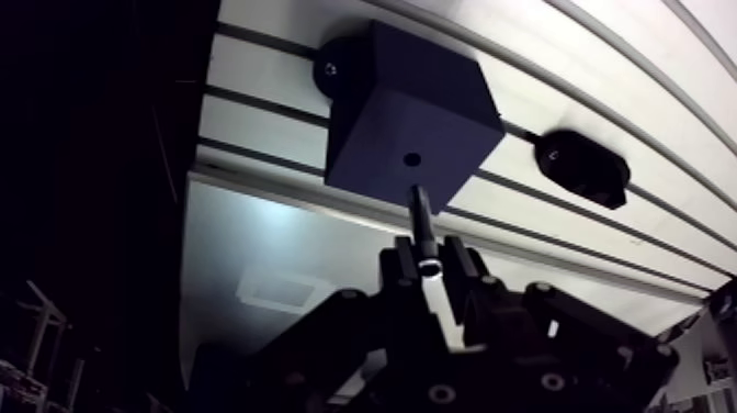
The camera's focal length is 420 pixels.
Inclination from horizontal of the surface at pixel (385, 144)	2 degrees
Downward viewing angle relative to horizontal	39 degrees
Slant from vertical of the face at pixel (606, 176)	14 degrees
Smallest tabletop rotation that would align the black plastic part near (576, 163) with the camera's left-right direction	7 degrees
